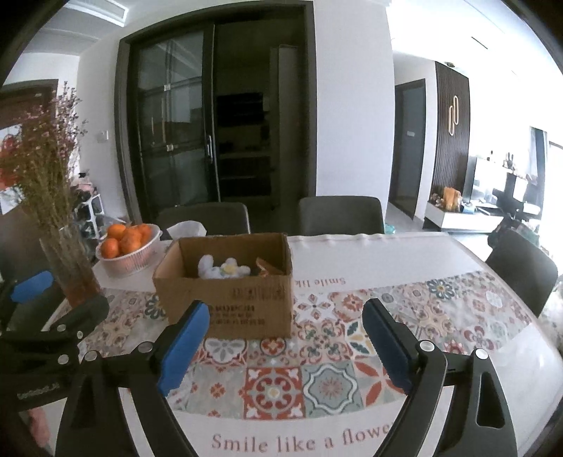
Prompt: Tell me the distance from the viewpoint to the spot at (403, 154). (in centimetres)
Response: 289.0

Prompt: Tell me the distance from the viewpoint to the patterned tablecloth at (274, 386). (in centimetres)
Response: 29.6

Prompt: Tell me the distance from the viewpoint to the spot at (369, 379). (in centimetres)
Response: 29.4

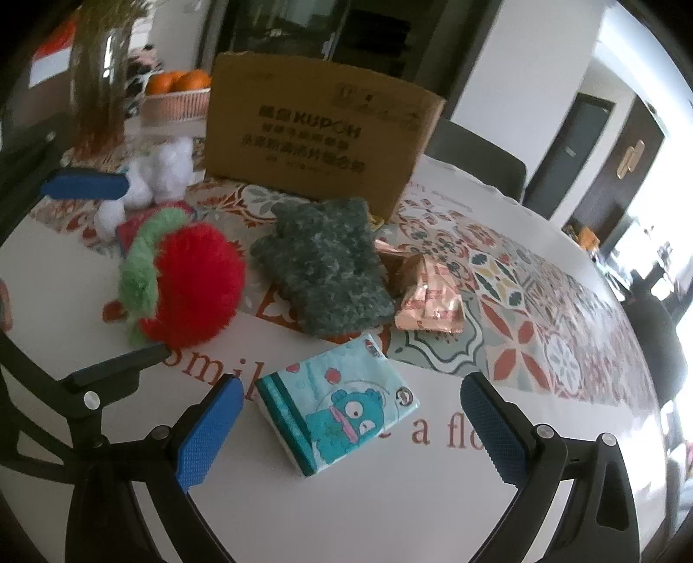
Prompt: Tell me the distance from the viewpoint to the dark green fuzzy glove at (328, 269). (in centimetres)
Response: 17.8

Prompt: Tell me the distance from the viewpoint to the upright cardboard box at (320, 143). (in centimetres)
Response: 22.8

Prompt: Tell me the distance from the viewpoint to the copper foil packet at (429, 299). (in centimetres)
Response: 19.1

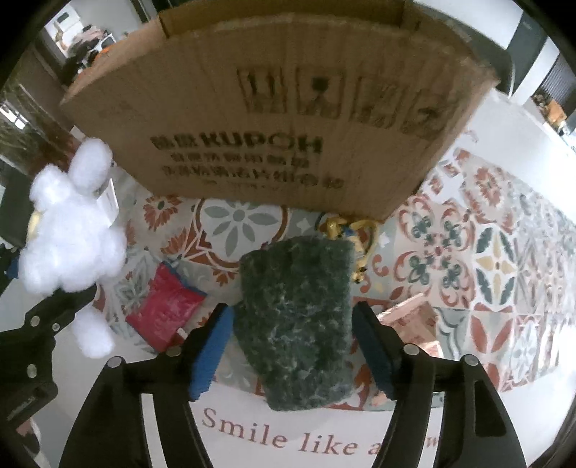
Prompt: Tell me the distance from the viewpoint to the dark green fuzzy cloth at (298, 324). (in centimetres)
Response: 13.0

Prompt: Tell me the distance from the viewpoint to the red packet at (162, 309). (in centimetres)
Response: 16.1

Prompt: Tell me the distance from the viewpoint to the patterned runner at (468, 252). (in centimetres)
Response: 16.9

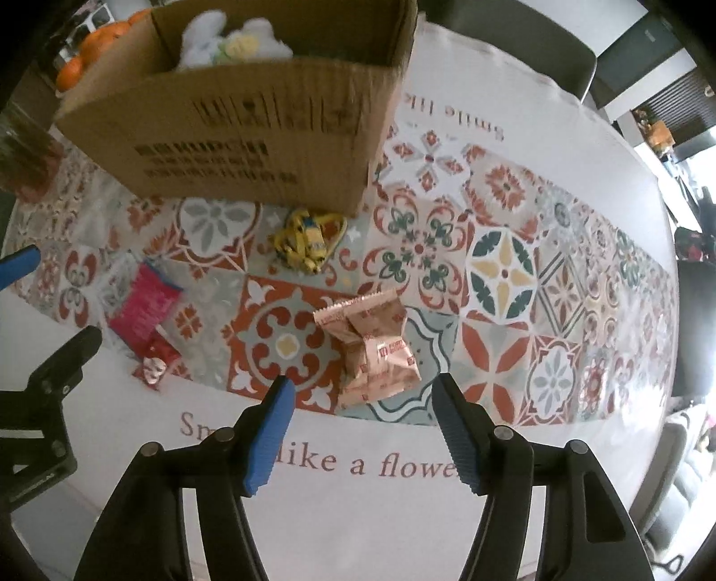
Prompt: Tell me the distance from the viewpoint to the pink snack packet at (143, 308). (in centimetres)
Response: 18.4

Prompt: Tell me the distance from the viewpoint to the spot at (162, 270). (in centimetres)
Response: 20.4

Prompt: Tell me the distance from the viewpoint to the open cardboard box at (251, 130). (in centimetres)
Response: 11.2

